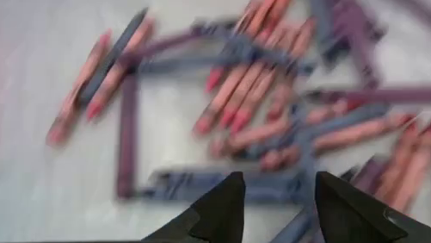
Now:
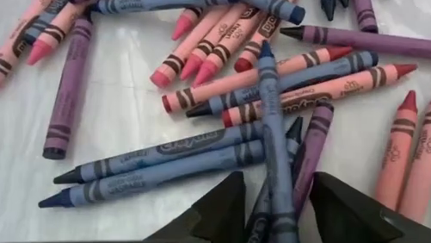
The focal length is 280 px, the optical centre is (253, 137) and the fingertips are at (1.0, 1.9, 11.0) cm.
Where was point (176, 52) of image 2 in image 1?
[213, 105]
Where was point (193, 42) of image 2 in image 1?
[225, 95]
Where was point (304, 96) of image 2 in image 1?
[327, 141]
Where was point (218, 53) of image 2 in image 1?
[247, 104]
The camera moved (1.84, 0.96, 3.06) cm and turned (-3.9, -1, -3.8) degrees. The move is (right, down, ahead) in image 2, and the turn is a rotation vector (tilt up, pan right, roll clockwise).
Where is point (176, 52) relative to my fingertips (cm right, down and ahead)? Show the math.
Match in image 1: (213, 105)
Lens distortion: small
With the camera's turn undone = (213, 105) rotated by (3.9, 1, 3.8) degrees = (220, 83)
Shift in x = 220 − 176 = 44 px
Pixels from centre = 220 − 253 = -33 px
Depth = (focal length × move right − pixels from centre × move ahead) ÷ shift = (280 × 1.84 − (-33) × 3.06) ÷ 44 = (515.2 − (-100.98)) ÷ 44 = 616.18 ÷ 44 = 14.0 cm
Right of the camera = (x − centre x) × depth ÷ focal length = (176 − 253) × 14.0 ÷ 280 = -3.9 cm
Down from the camera = (y − centre y) × depth ÷ focal length = (52 − 137) × 14.0 ÷ 280 = -4.2 cm
Offset = (right, down, depth) − fingertips = (-3.9, -4.2, 14.0) − (1.0, 1.9, 11.0) = (-4.9, -6.1, 3.0) cm
Is that point where the fingertips would close? no
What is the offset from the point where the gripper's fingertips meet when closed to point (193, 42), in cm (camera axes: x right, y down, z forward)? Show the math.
Match in image 1: (225, 95)
Lens distortion: small
With the camera's turn undone = (225, 95) rotated by (3.9, 1, 3.8) degrees = (233, 74)
Shift in x = 233 − 193 = 40 px
Pixels from centre = 233 − 253 = -20 px
Depth = (focal length × move right − pixels from centre × move ahead) ÷ shift = (280 × 1.84 − (-20) × 3.06) ÷ 40 = (515.2 − (-61.2)) ÷ 40 = 576.4 ÷ 40 = 14.4 cm
Right of the camera = (x − centre x) × depth ÷ focal length = (193 − 253) × 14.4 ÷ 280 = -3.1 cm
Down from the camera = (y − centre y) × depth ÷ focal length = (42 − 137) × 14.4 ÷ 280 = -4.9 cm
Offset = (right, down, depth) − fingertips = (-3.1, -4.9, 14.4) − (1.0, 1.9, 11.0) = (-4.1, -6.8, 3.4) cm
Is that point where the fingertips would close? no
